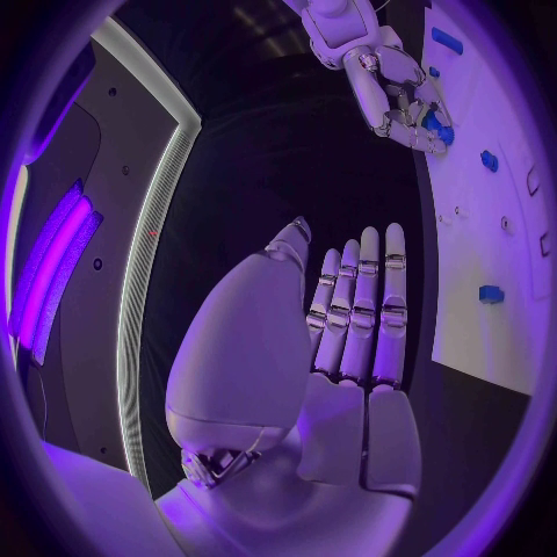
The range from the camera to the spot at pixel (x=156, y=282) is 933 mm.
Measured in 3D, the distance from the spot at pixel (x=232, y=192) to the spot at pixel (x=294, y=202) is 393 mm.
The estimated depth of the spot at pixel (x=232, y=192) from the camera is 836 mm.
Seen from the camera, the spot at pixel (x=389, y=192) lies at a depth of 533 mm.
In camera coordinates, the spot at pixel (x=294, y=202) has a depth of 683 mm.
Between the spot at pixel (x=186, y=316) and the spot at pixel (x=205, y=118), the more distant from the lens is the spot at pixel (x=205, y=118).
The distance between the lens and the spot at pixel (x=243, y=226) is 753 mm.
